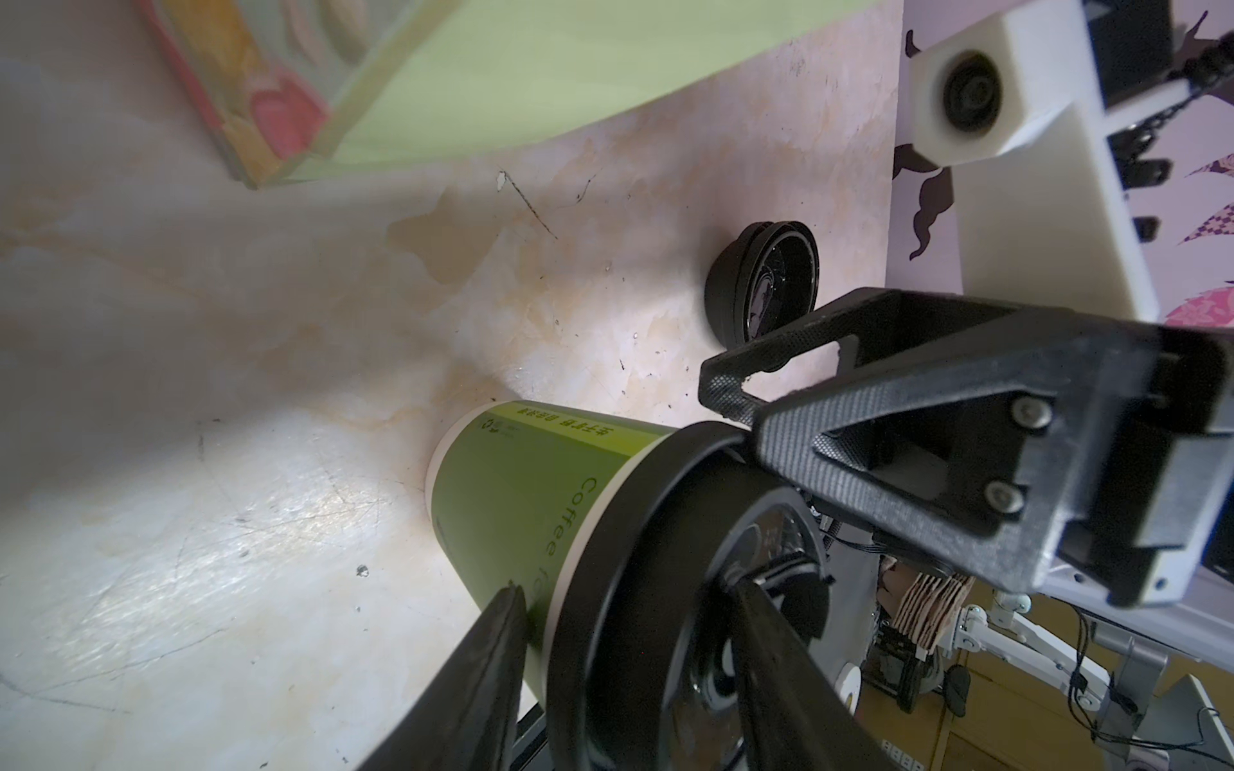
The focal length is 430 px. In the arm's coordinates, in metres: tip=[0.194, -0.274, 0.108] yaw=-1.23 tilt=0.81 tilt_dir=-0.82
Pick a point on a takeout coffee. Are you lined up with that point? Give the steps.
Takeout coffee: pixel (508, 500)
Going straight down, the gripper lands at: (620, 616)
Gap right in the picture ≈ -0.002 m
Gap up in the picture ≈ 0.011 m
Picture right, in the arm's axes = (cos(yaw), sin(yaw)) = (cos(-1.23), sin(-1.23)) = (0.334, -0.942)
Picture up, in the arm's axes = (-sin(yaw), cos(yaw)) = (0.942, 0.334)
Move = gap right × picture right + gap up × picture up = -0.002 × (0.334, -0.942) + 0.011 × (0.942, 0.334) = (0.010, 0.006) m
Target = tip + move = (0.194, -0.274) + (0.010, 0.006) = (0.204, -0.268) m
Length of the move = √(0.010² + 0.006²) = 0.012 m
Lined up (within 0.02 m)? 0.012 < 0.02, so yes
